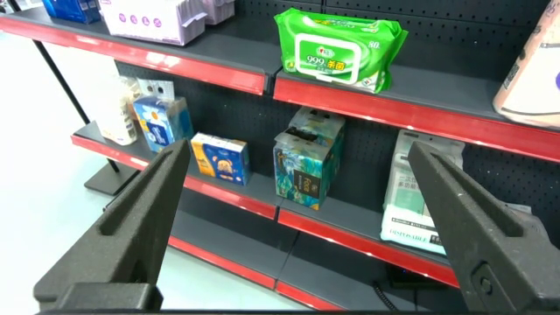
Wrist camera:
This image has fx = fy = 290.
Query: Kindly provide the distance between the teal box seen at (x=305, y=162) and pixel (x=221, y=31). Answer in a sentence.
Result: The straight-line distance between the teal box seen at (x=305, y=162) and pixel (x=221, y=31) is 36.9 cm.
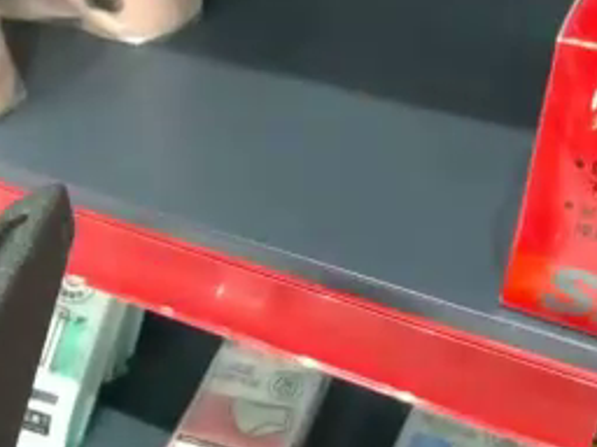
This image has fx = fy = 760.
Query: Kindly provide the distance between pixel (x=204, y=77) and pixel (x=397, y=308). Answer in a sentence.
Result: The straight-line distance between pixel (x=204, y=77) and pixel (x=397, y=308) is 19.5 cm.
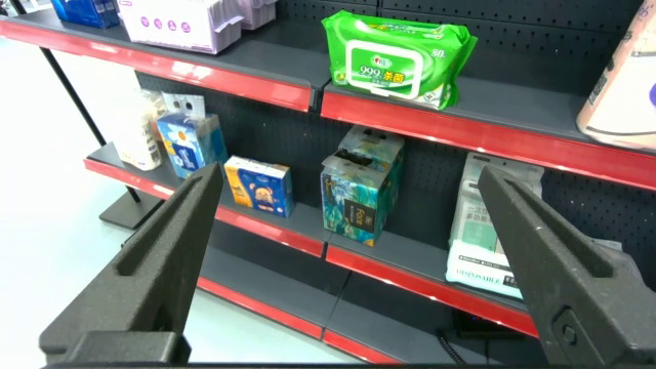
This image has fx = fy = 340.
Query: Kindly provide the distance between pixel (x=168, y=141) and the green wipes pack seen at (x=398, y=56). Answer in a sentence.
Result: The straight-line distance between pixel (x=168, y=141) and the green wipes pack seen at (x=398, y=56) is 63.0 cm.
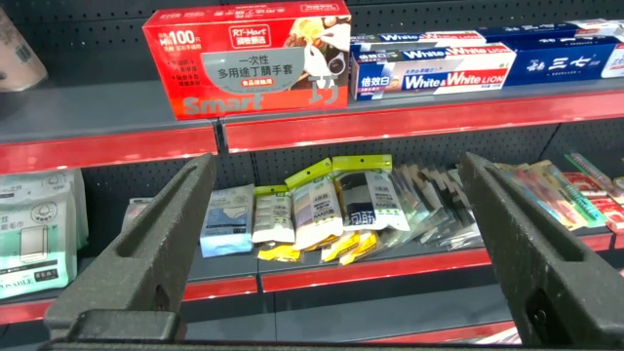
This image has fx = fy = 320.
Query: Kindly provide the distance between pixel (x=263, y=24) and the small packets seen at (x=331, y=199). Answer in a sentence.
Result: The straight-line distance between pixel (x=263, y=24) and the small packets seen at (x=331, y=199) is 46.4 cm.
